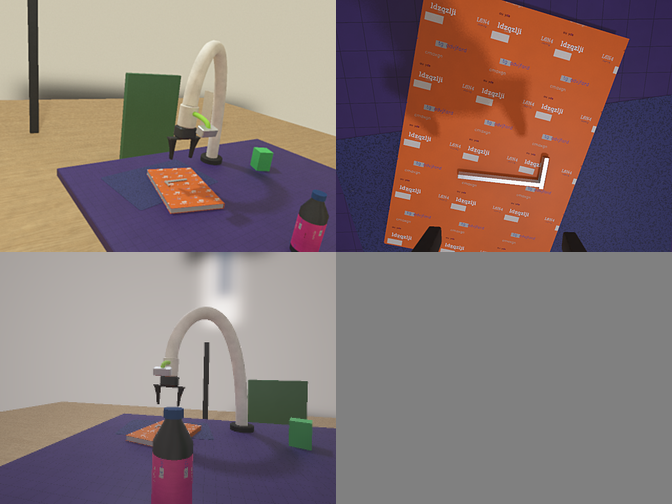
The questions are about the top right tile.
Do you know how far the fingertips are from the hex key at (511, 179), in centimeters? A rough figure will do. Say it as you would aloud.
eight centimetres

